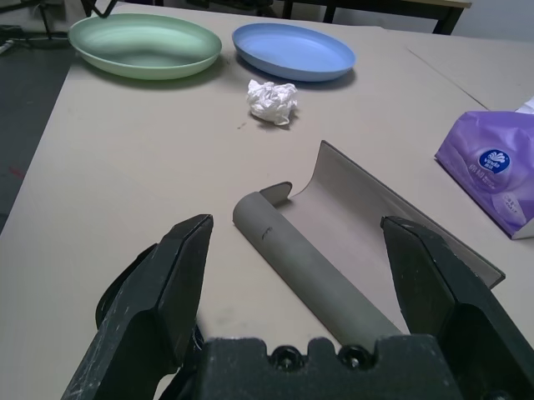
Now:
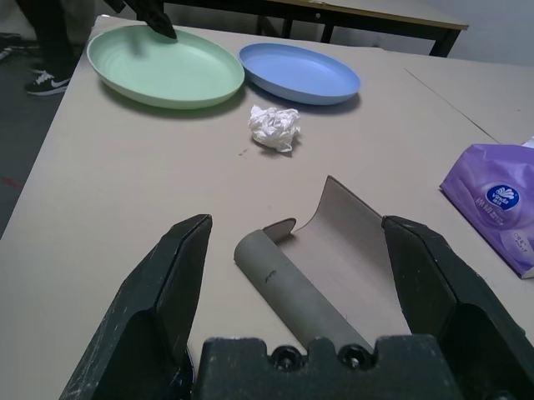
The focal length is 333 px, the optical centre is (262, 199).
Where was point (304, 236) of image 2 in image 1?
[301, 200]
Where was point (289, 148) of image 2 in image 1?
[287, 121]
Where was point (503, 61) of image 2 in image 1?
[508, 39]
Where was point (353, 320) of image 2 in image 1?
[346, 274]
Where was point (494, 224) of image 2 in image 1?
[486, 188]
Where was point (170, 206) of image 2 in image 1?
[172, 174]
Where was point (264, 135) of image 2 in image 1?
[262, 108]
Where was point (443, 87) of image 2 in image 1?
[442, 64]
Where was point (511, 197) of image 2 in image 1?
[502, 160]
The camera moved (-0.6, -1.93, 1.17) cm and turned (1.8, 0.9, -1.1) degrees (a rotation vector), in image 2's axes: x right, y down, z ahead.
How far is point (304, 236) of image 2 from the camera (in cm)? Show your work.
Match in image 1: (301, 200)
Lens distortion: small
Corrected for the turn = (301, 200) rotated by (-1.8, -0.9, 1.1) degrees = (296, 211)
Shift in y = 211 − 236 = -25 px
Pixels from centre = 211 − 199 = 12 px
Depth = (focal length × move down − pixels from centre × move ahead) ÷ shift = (333 × (-1.93) − 12 × 1.17) ÷ (-25) = (-642.69 − 14.04) ÷ (-25) = -656.73 ÷ (-25) = 26.3 cm
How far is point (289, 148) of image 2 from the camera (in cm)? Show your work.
Match in image 1: (287, 121)
Lens distortion: small
Corrected for the turn = (287, 121) rotated by (-1.8, -0.9, 1.1) degrees = (283, 132)
Shift in y = 132 − 148 = -16 px
Pixels from centre = 132 − 199 = -67 px
Depth = (focal length × move down − pixels from centre × move ahead) ÷ shift = (333 × (-1.93) − (-67) × 1.17) ÷ (-16) = (-642.69 − (-78.39)) ÷ (-16) = -564.3 ÷ (-16) = 35.3 cm
